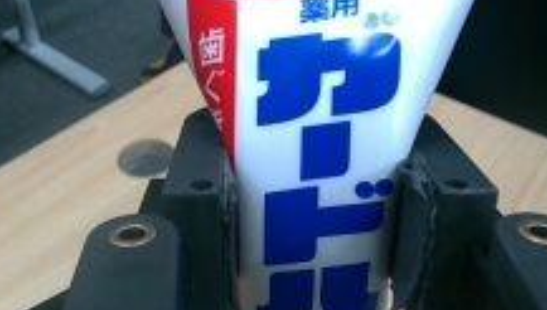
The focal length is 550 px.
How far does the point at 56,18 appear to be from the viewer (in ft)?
5.98

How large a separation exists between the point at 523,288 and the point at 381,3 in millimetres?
43

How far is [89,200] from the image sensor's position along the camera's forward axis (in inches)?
16.84

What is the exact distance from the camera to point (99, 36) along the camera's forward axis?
5.706ft

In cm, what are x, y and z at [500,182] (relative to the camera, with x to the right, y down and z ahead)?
(18.8, 2.3, 45.7)

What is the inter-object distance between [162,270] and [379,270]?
0.04 m

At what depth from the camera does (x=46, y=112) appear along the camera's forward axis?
1437mm

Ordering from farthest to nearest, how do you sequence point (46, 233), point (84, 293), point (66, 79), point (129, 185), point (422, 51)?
point (66, 79), point (129, 185), point (46, 233), point (422, 51), point (84, 293)

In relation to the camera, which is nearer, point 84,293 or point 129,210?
point 84,293

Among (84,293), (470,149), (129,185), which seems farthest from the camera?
(470,149)

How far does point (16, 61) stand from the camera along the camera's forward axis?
1.60 m

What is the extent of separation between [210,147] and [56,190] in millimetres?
381

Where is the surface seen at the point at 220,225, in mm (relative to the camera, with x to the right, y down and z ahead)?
(-8, 10, 79)

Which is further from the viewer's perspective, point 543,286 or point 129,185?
point 129,185

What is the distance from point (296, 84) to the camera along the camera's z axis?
84 millimetres

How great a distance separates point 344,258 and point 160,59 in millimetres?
1624

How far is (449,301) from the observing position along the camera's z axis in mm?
85

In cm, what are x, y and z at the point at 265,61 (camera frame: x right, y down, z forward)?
(-0.1, -1.4, 8.2)

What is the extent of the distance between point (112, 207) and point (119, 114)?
0.383 feet

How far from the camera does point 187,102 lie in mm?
526

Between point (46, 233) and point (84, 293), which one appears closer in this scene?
point (84, 293)

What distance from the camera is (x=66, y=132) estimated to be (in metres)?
0.49

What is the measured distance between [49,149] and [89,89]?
1074 mm
